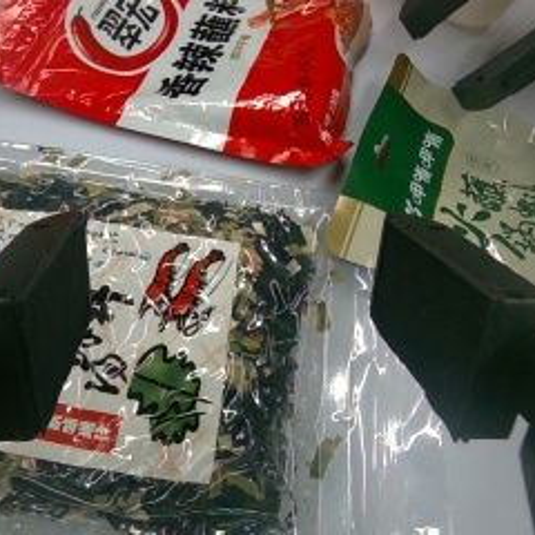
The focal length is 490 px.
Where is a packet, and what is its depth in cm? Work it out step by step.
Location: (217, 74)
Edge pixels: (1, 83), (348, 83)
Span in pixels = 348 - 1 = 347 px
Real span: about 18.4 cm
Distance from the camera = focal length * real span / span in pixels = 490 * 18.4 / 347 = 26.0 cm
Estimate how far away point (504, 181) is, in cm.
24.8
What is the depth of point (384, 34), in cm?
30.6
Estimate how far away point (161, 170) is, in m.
0.236
